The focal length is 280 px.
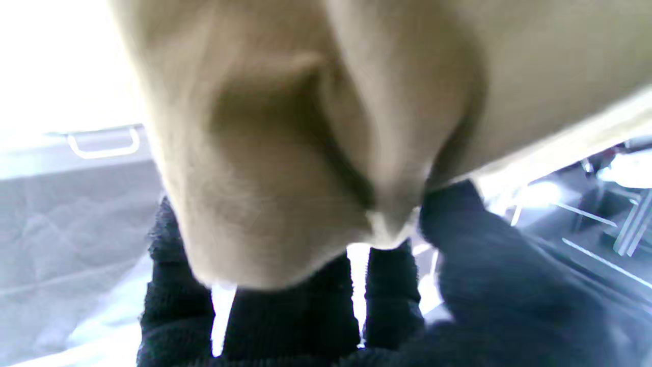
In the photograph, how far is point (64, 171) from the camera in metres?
0.411

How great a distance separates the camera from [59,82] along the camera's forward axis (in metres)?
0.384

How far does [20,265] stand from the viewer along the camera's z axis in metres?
0.414

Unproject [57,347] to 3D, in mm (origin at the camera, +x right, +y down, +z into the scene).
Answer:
(-449, 276, 468)

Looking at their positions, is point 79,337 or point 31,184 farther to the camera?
point 79,337

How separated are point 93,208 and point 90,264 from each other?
0.099 meters

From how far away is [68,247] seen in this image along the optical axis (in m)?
0.437

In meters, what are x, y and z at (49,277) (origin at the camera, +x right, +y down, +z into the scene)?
(-0.428, 0.144, 0.435)

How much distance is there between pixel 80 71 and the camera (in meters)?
0.390

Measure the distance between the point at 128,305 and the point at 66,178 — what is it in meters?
0.248

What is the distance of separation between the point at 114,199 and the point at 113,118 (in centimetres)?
13.0

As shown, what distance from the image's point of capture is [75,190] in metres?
0.423

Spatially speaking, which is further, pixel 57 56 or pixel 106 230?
pixel 106 230

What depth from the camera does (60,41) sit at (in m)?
0.372

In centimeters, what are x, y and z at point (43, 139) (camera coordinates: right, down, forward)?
(-39.3, -6.9, 39.1)

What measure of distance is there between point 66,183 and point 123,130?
0.114 m

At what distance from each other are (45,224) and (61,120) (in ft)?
0.524

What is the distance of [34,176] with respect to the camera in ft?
1.301

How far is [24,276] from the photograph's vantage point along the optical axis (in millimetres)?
420

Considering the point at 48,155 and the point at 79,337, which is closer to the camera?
the point at 48,155

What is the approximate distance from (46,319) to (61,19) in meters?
0.463
